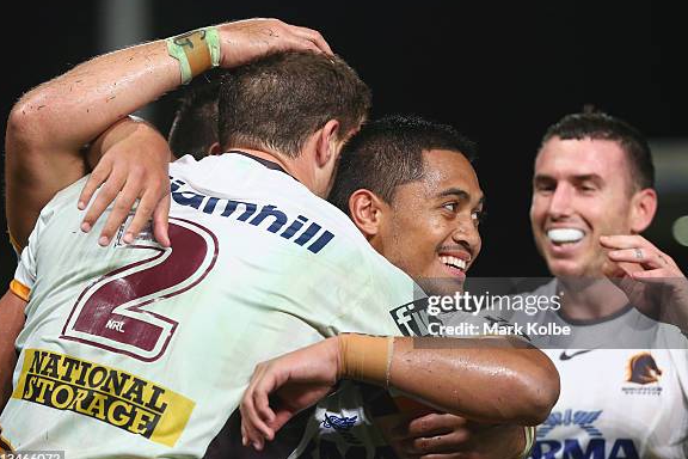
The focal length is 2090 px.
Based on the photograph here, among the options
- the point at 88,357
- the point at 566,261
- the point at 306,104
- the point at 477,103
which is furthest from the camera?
the point at 477,103

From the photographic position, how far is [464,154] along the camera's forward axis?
7027mm

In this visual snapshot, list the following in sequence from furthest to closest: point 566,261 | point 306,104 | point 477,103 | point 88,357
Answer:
point 477,103
point 566,261
point 306,104
point 88,357

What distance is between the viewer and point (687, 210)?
13231mm

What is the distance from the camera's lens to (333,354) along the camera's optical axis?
5.18 m

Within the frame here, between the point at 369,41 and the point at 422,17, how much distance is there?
37 centimetres

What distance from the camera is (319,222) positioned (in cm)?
557

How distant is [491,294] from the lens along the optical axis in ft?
27.8

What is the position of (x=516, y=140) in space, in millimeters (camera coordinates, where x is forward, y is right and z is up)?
(13186, 1089, 562)

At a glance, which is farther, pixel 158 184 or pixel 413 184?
pixel 413 184

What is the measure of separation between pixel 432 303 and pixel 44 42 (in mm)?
7300

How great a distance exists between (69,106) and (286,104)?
71 cm

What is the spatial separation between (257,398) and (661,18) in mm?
8834

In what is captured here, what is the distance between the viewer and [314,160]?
629cm

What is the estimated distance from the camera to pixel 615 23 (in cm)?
1327

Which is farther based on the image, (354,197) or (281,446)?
(354,197)

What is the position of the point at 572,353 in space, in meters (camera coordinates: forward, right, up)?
(9.20, 1.01, -0.54)

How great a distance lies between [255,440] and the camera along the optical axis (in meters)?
5.01

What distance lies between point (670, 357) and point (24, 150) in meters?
3.63

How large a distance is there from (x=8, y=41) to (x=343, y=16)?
6.86 ft

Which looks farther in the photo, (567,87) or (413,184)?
(567,87)

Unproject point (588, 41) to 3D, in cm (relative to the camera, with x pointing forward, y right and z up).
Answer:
(1326, 155, 119)

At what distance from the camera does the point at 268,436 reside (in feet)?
16.4
